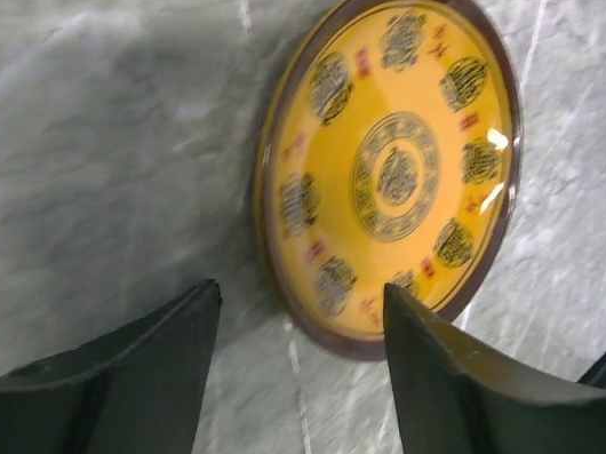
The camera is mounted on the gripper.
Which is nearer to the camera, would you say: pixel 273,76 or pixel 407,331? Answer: pixel 407,331
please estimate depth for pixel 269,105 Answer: about 15.3 cm
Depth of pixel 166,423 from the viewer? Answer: about 9.8 cm
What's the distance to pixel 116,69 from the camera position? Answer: about 12.3 cm
